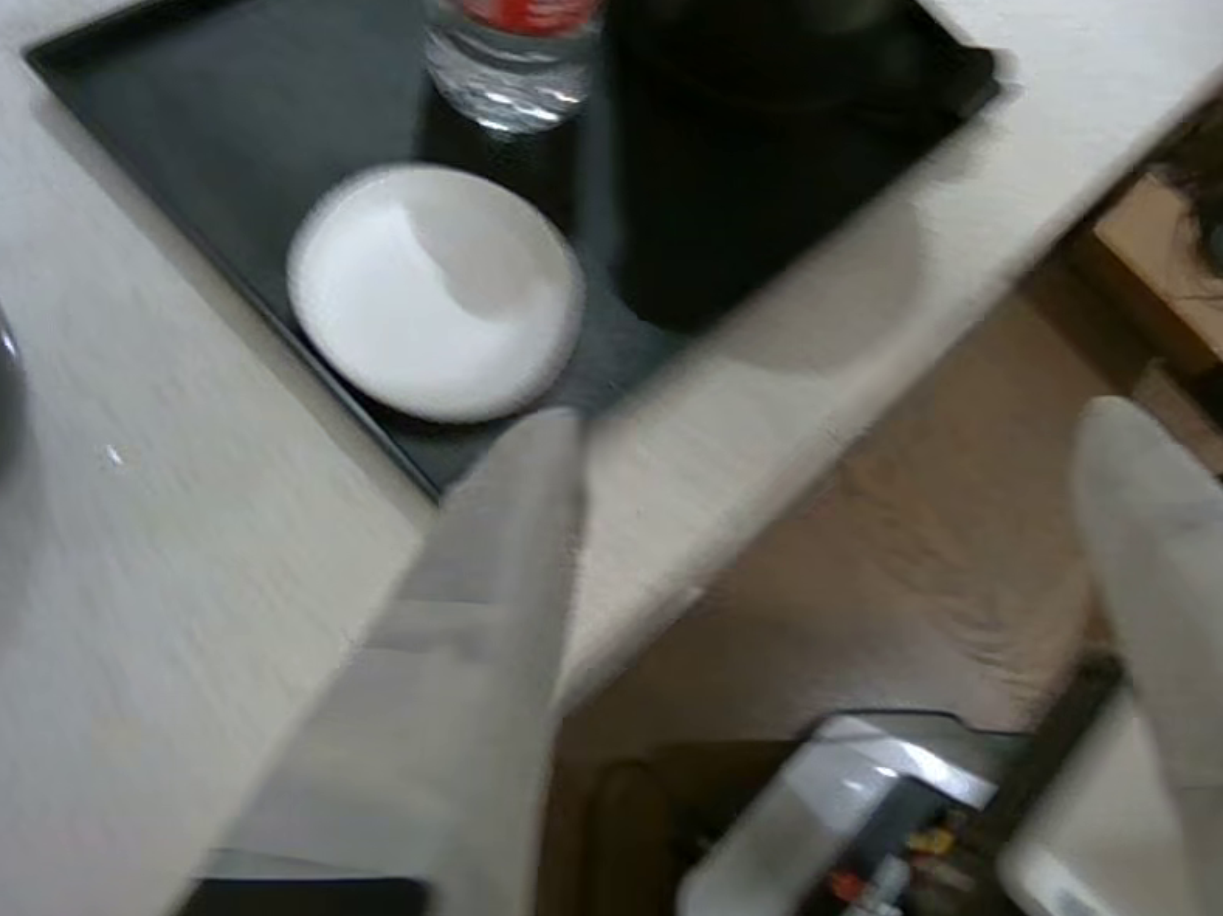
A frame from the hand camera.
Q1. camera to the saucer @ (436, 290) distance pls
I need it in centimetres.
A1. 40.8

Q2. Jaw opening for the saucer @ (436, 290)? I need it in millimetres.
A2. 115

